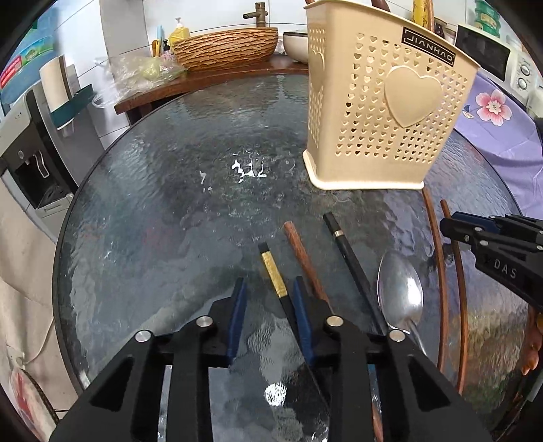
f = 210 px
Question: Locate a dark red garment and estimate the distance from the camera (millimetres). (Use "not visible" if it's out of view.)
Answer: not visible

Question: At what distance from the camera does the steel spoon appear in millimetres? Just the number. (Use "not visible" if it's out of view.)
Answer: 112

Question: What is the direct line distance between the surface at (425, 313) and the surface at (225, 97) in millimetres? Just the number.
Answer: 446

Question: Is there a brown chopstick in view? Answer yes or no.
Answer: yes

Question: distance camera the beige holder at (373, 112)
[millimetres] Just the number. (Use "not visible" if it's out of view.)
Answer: 117

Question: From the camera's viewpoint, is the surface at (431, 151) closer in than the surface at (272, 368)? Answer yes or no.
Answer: no

